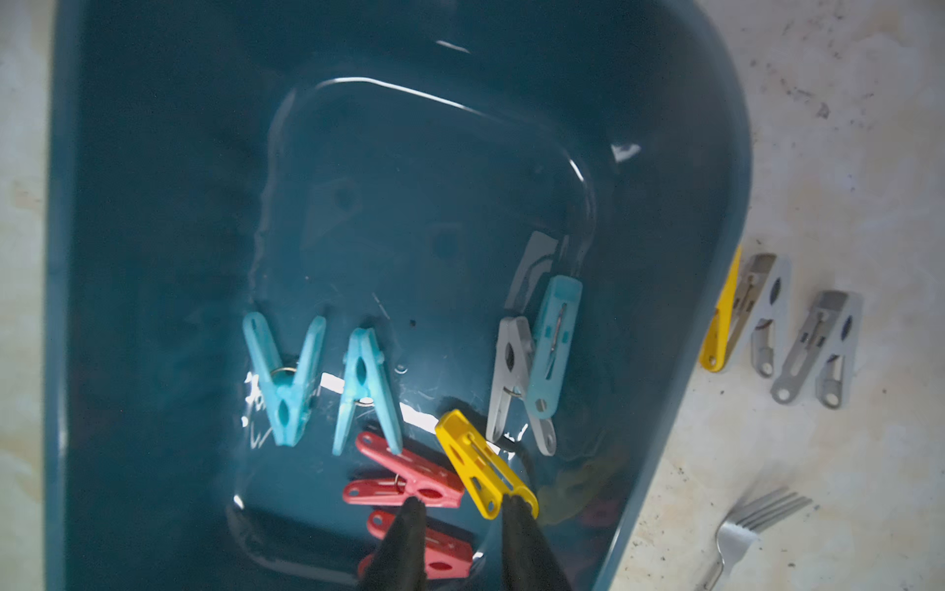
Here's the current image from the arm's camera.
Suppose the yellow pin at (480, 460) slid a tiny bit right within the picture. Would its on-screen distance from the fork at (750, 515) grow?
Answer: no
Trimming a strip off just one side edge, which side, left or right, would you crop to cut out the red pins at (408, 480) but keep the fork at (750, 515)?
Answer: left
